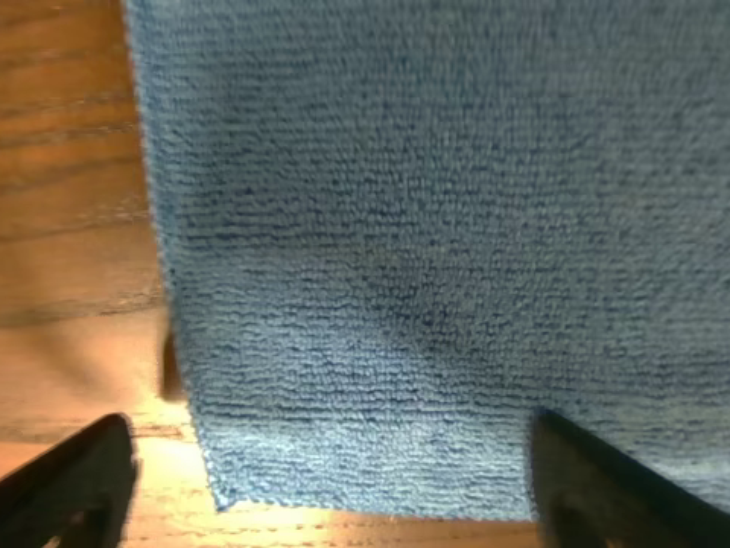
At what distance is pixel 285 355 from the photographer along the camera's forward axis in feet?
0.327

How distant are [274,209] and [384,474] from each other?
0.203 ft

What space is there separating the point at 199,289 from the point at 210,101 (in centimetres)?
3.6

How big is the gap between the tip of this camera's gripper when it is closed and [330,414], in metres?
0.010

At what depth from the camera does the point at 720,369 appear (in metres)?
0.102

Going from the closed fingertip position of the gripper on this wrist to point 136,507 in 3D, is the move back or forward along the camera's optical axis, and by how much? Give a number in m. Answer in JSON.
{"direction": "forward", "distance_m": 0.018}

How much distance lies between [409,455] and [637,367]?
0.160ft

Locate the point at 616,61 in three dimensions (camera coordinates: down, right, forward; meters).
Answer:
(-0.035, 0.042, 0.086)

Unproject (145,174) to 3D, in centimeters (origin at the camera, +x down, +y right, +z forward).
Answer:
(-1.9, -4.2, 9.0)

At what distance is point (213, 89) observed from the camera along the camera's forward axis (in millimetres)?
85

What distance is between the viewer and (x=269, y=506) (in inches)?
4.42

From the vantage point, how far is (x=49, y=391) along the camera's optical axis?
102 mm

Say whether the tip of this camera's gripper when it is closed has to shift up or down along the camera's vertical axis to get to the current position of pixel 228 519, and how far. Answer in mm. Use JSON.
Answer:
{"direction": "down", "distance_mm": 23}

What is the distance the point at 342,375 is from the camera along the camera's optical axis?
10.1cm

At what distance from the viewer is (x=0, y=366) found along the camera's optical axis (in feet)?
0.329

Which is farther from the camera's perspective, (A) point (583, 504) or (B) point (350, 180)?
(B) point (350, 180)

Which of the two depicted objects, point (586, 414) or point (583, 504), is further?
point (586, 414)

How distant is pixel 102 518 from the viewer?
0.267 ft

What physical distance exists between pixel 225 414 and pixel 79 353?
0.111ft

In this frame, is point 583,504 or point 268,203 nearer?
point 583,504

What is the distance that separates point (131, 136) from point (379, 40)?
4.8 centimetres

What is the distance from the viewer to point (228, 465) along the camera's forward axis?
10.6 centimetres

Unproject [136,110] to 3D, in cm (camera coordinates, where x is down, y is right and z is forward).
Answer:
(-3.0, -4.2, 8.7)

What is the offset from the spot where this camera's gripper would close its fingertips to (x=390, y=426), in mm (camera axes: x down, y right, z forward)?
(-2, 14, 10)
